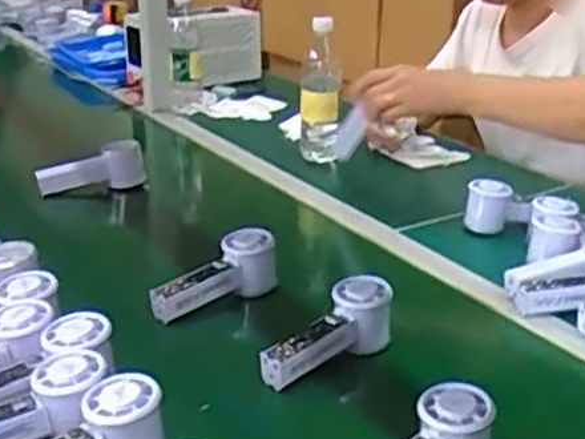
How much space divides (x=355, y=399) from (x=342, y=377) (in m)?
0.045

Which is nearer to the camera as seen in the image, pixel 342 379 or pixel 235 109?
pixel 342 379

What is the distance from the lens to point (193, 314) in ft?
2.935

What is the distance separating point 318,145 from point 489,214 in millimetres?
365

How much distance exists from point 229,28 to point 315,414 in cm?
118.9

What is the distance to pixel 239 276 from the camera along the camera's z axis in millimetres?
916

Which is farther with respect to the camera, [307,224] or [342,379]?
[307,224]

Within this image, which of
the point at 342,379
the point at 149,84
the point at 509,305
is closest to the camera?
the point at 342,379

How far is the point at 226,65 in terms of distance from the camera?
1852 millimetres

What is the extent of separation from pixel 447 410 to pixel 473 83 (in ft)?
1.921

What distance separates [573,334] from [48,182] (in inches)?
29.62

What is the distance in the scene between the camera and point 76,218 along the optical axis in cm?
130.7

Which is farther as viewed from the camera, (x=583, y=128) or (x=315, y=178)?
(x=315, y=178)

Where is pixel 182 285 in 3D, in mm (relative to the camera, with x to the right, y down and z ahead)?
(-114, 69, 890)

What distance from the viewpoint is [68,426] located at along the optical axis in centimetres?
63.9

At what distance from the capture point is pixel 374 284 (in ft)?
2.732

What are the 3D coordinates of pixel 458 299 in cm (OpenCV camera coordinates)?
(26.6, 12.9, 135.1)

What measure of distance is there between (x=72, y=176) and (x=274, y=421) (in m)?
0.603

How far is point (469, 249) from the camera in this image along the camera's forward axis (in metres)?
1.139

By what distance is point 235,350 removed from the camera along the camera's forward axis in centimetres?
93.1

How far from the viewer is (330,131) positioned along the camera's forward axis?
1368 mm

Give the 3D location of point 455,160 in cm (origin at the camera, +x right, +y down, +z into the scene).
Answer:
(27.7, -10.1, 143.0)

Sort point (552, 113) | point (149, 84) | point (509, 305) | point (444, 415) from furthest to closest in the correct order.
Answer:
1. point (149, 84)
2. point (552, 113)
3. point (509, 305)
4. point (444, 415)
